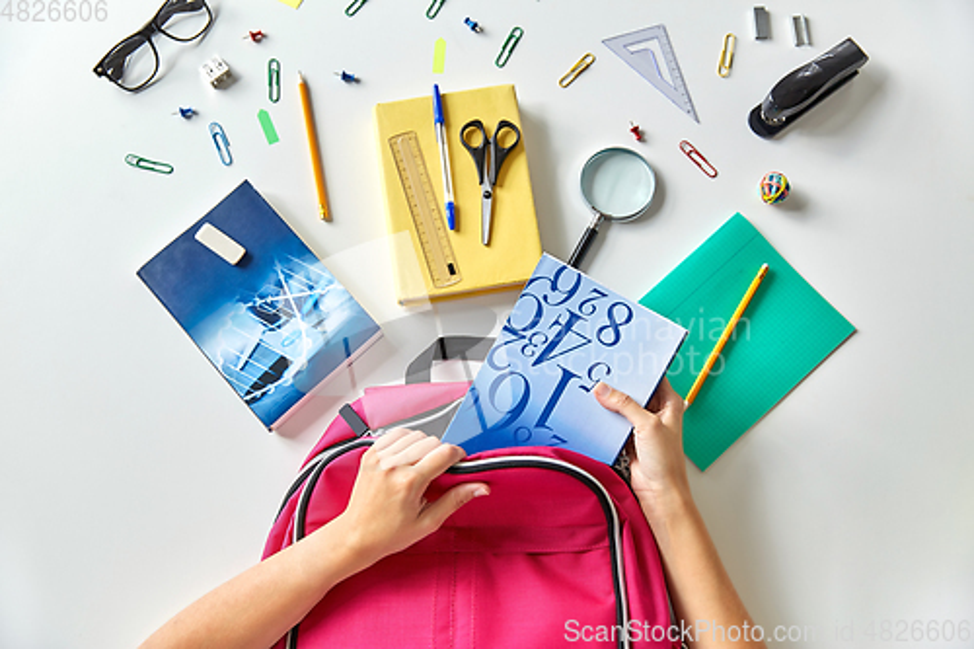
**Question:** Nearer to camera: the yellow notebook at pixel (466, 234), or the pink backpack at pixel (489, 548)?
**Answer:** the pink backpack

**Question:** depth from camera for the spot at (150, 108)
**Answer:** 72.8 cm

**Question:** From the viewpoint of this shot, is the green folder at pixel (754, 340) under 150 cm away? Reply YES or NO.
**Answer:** YES

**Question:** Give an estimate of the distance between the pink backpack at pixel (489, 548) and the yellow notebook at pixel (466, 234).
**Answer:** 29.8 cm

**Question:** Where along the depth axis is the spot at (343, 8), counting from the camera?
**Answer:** 72.7 cm

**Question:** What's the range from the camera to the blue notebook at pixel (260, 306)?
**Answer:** 69.4 cm

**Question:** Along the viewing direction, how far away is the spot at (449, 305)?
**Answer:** 70.3 cm

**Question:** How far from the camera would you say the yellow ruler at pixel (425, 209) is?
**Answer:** 69.5 cm

